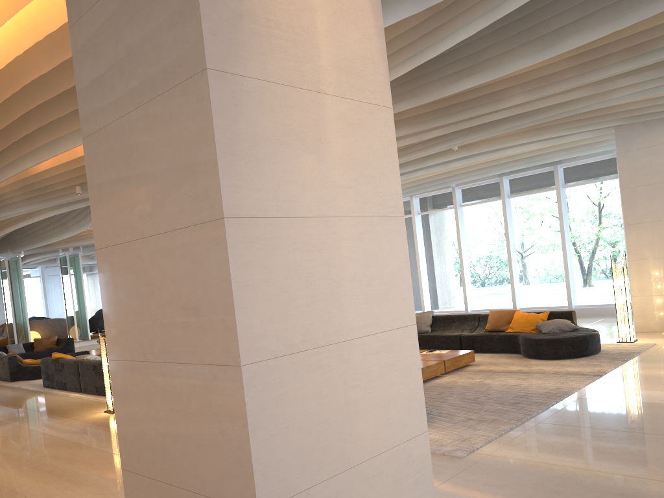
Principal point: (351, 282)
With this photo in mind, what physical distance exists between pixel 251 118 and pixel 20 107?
17.2 feet

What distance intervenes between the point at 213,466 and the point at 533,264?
41.0ft

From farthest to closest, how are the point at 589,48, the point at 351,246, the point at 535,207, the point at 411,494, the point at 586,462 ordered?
the point at 535,207
the point at 589,48
the point at 586,462
the point at 411,494
the point at 351,246

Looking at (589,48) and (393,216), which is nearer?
(393,216)

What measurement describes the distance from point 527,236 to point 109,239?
12306 millimetres

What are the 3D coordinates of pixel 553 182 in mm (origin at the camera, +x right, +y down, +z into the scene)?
(4727, -2338, 13490)

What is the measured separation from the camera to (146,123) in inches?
108

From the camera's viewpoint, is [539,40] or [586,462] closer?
[586,462]

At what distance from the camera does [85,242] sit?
1899 centimetres

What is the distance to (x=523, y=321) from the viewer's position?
368 inches

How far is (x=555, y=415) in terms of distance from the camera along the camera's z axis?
218 inches

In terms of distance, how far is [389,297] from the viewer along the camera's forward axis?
316 cm

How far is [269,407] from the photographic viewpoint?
250cm

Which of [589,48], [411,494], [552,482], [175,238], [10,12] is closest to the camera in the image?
[175,238]

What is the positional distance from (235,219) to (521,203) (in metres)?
12.6

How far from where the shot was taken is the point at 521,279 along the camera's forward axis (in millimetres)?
14244

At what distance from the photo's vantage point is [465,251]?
1521 centimetres

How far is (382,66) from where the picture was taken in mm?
3262

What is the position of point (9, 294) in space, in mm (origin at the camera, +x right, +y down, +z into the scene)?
(-11480, 419, 19274)

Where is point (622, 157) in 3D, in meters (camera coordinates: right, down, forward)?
(4.67, -2.16, 9.94)

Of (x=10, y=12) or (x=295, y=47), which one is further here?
(x=10, y=12)

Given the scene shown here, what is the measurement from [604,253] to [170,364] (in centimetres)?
1204

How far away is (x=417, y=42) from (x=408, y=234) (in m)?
11.1
